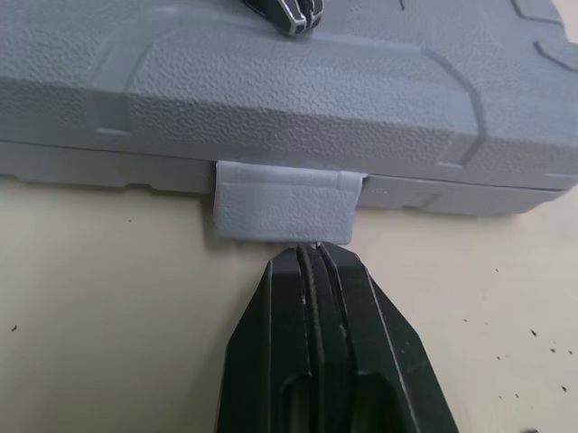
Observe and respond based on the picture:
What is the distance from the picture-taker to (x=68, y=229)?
3.75 inches

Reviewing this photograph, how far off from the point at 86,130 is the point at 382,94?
67 millimetres

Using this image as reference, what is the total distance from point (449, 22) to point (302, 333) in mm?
100

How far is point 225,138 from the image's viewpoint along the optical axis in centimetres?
8.0

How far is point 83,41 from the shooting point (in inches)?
2.89

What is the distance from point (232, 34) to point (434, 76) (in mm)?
51

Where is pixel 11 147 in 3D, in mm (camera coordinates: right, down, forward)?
(-65, -16, 81)

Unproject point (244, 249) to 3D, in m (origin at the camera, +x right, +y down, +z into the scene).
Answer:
(-0.014, 0.010, 0.101)

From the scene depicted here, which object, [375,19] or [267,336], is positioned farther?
[375,19]

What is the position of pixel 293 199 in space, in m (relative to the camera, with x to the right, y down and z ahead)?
(0.000, -0.004, 0.091)

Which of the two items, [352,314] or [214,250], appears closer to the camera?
[352,314]

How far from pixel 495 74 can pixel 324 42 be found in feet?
0.158

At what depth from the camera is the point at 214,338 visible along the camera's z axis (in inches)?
3.51

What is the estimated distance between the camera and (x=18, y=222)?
0.095 m

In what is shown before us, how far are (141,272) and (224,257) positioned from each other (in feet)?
0.073

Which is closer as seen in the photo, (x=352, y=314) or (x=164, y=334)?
(x=352, y=314)

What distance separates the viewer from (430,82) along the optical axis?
8.8 cm

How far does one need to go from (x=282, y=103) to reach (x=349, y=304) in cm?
4.3

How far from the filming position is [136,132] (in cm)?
7.7

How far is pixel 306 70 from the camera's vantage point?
0.080 metres

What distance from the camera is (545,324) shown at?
111 millimetres
